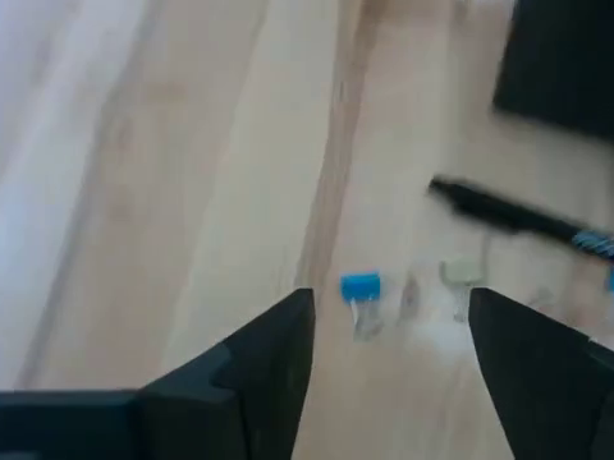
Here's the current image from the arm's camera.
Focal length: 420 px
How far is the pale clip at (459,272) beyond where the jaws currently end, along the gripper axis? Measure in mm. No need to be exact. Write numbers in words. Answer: Fifty-nine millimetres
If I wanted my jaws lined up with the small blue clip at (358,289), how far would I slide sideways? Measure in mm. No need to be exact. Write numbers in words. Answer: Nine millimetres to the left
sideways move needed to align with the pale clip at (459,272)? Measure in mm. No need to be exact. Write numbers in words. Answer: Thirty-three millimetres to the right
